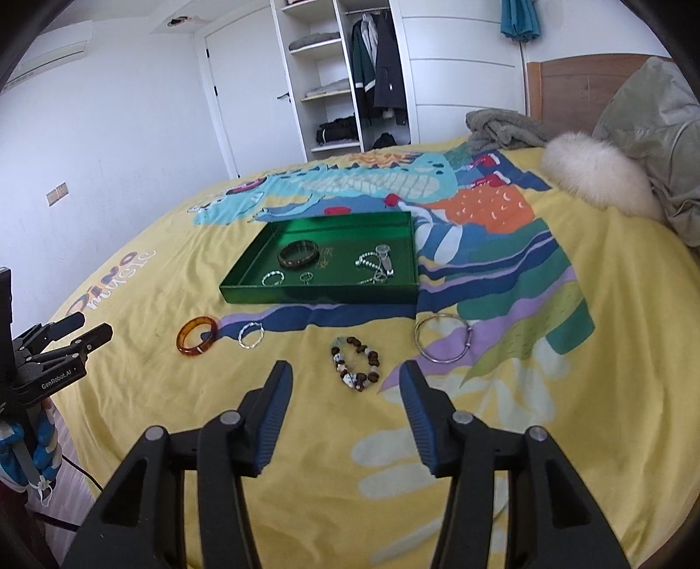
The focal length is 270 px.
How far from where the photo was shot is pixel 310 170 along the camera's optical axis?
99.0cm

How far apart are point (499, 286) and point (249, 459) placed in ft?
1.141

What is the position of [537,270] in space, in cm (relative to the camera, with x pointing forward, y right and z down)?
(28.4, 24.9, -3.2)

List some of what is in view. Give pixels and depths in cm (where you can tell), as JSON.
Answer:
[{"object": "amber bangle", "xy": [198, 335]}, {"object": "beaded bracelet", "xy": [356, 363]}, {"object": "wire bangle", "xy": [443, 338]}, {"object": "green tray", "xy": [320, 294], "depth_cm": 36.2}]

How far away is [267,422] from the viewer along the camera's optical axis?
7.7 centimetres

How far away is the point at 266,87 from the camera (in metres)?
1.758

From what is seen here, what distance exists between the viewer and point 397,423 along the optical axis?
22.2 cm

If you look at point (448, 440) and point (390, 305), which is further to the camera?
point (390, 305)

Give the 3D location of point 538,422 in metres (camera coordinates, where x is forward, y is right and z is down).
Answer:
(0.172, 0.170, 0.113)

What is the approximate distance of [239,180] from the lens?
3.923ft

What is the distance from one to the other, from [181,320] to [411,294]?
1.246 feet

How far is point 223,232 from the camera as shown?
63.9 cm

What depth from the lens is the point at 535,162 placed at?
509 millimetres

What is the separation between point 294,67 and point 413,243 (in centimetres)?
172.5

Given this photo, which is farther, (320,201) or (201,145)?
(201,145)

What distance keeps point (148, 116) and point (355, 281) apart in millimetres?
2329

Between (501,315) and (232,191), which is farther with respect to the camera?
(232,191)

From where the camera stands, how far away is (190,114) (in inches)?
68.64
